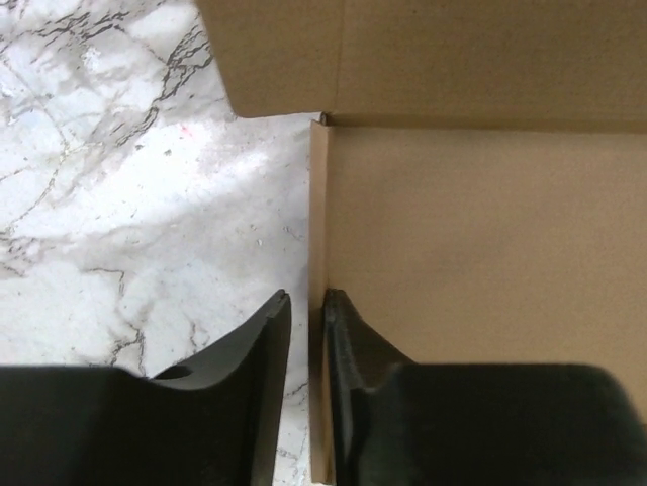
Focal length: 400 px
Depth of the surface at column 578, row 199 from the viewer, in inches? Number only.
5.7
Can you tell how far the surface at column 88, row 343 is from the camera, in inches? Number only.
6.7
I need the actual distance from the surface at column 319, row 215 to the surface at column 376, row 144, not the on-screen one. [inches] Number only.
1.3
need distance the surface at column 191, row 78 to the surface at column 578, row 199
[inches] Number only.
5.8
